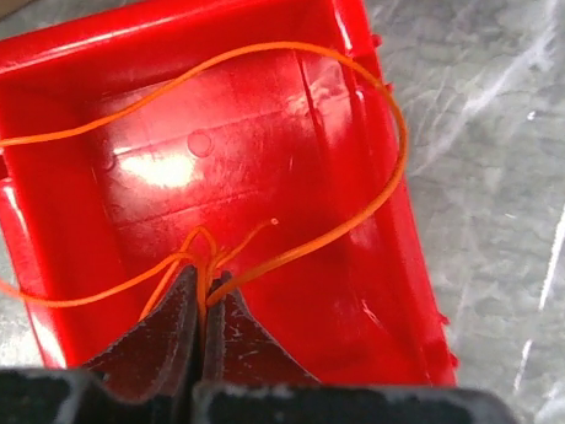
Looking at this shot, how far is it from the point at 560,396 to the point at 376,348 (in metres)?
0.095

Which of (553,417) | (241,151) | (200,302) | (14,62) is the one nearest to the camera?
(200,302)

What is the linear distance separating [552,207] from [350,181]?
0.105 m

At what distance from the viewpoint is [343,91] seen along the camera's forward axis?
0.174 metres

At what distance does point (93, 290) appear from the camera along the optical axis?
0.187 meters

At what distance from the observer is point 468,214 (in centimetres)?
24.4

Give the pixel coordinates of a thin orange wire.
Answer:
(291, 49)

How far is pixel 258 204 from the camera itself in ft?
0.761

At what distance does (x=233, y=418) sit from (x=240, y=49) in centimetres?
17.3

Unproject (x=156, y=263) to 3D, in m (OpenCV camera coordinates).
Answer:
(-0.056, 0.023, 0.230)

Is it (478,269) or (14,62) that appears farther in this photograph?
(478,269)

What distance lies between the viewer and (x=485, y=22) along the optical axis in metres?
0.236

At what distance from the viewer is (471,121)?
0.787 ft

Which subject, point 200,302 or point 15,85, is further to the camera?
point 15,85

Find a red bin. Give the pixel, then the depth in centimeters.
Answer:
(256, 139), 22.9 centimeters

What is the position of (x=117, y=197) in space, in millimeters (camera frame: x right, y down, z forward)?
(-72, -6, 225)

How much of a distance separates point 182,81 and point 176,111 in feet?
0.041

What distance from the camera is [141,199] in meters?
0.227

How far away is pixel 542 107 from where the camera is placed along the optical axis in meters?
0.242
